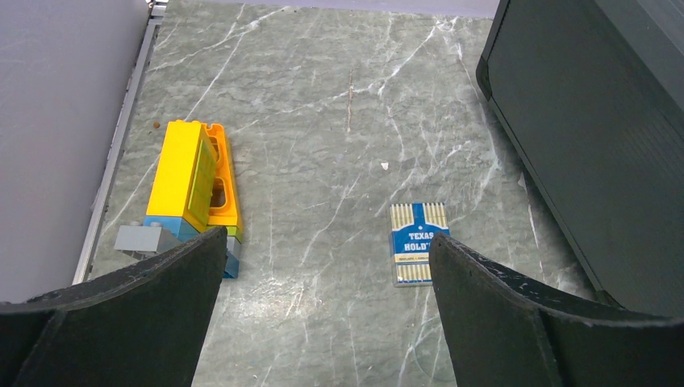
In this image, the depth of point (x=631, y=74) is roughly 0.22 m.
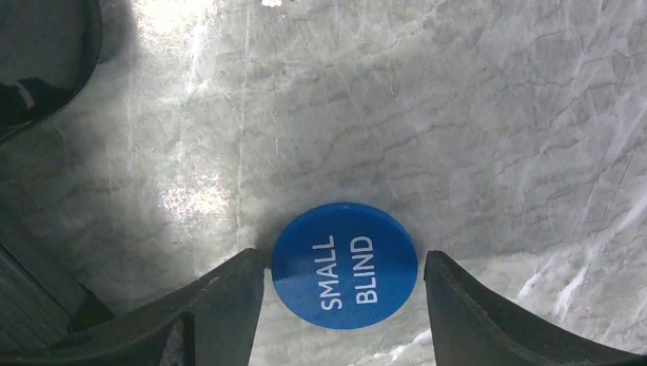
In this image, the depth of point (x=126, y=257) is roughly 0.16 m.
